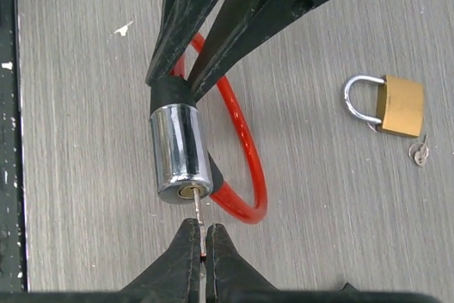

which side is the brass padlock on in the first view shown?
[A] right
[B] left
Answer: A
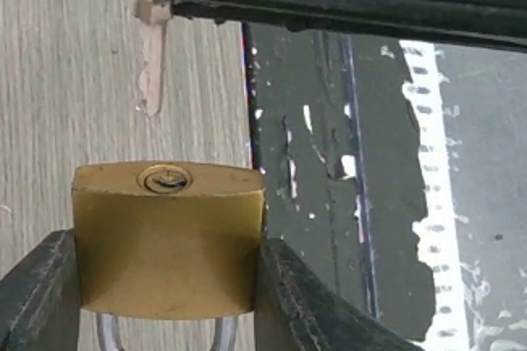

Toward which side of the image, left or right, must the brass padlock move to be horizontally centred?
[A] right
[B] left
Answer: A
